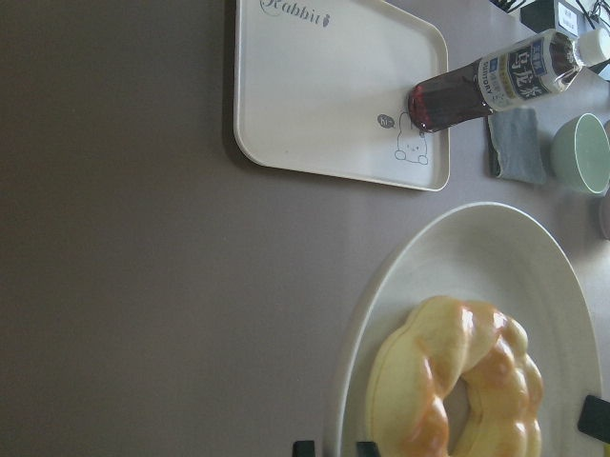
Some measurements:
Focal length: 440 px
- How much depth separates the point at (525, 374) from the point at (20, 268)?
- 96 mm
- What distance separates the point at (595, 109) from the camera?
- 869 mm
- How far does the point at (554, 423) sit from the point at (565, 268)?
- 92 mm
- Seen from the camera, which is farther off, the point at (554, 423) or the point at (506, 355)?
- The point at (554, 423)
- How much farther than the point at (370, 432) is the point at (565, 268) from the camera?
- 61 mm
